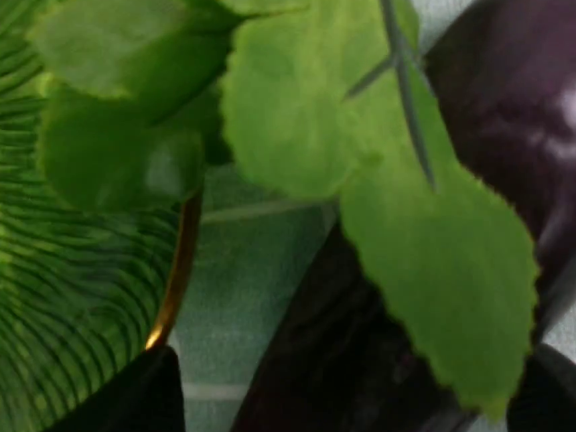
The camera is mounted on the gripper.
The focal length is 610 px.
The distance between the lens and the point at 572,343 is 12 cm.
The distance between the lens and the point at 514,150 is 9 cm.
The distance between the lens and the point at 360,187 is 9 cm.
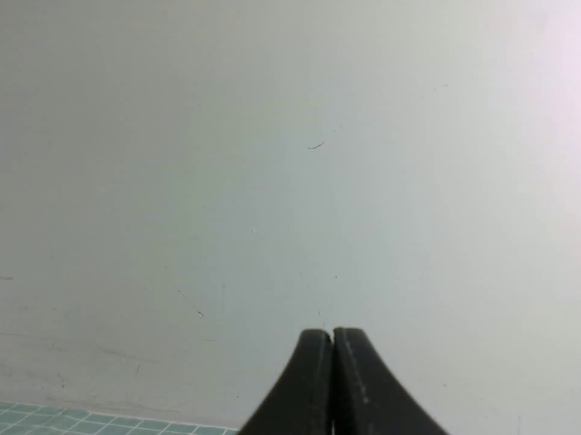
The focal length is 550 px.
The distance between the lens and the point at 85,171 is 83 cm.
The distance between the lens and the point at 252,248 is 81 cm.
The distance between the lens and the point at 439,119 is 73 cm.
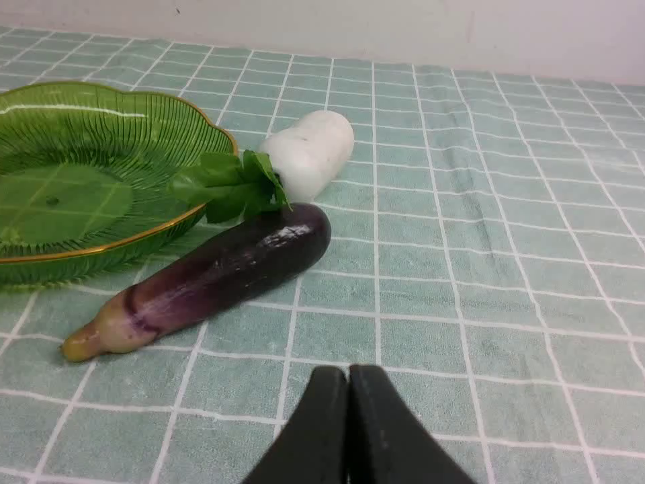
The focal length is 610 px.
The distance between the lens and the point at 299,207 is 39 cm.
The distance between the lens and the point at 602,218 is 47 cm.
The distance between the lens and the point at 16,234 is 40 cm.
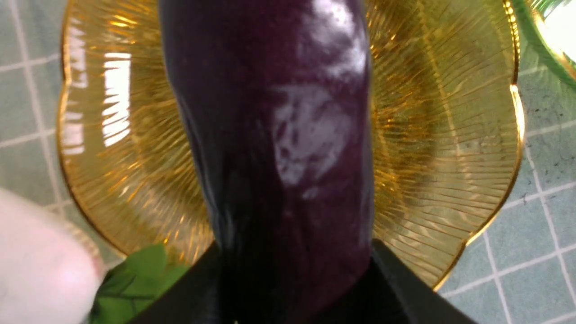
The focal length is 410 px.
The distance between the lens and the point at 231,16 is 7 cm.
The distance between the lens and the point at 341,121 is 8 cm.
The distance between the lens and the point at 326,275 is 8 cm.
